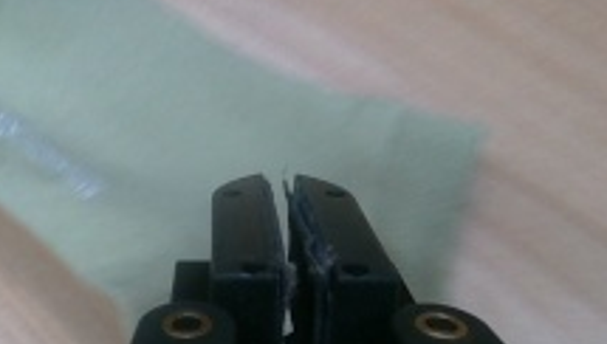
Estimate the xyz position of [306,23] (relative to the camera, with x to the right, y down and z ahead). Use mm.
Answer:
(0, -40, 171)

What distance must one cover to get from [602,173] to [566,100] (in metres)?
0.021

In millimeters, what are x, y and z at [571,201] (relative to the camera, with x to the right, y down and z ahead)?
(61, 7, 151)

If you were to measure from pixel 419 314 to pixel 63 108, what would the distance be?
0.378 ft

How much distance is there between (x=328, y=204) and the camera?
0.315 feet

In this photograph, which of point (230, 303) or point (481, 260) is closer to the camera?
point (230, 303)

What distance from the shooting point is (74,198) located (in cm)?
14.3

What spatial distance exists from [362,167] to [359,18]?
0.046 m

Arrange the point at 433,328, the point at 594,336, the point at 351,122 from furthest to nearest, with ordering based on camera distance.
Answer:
the point at 351,122, the point at 594,336, the point at 433,328

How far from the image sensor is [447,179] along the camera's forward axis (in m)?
0.152

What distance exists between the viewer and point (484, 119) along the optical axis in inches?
6.30

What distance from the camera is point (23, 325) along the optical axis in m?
0.128

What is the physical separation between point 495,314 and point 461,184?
3.1 centimetres

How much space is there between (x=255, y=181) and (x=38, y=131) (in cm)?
7.8

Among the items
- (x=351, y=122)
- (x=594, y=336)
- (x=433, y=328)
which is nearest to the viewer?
(x=433, y=328)

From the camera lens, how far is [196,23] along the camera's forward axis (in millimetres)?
169

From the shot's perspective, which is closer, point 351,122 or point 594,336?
point 594,336

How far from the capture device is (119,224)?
0.460 feet

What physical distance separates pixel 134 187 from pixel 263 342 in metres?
0.080

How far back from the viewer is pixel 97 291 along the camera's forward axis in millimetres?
133

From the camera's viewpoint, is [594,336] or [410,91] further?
[410,91]

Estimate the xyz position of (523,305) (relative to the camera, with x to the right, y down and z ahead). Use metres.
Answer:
(0.047, 0.029, 0.139)

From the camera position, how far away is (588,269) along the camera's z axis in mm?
144
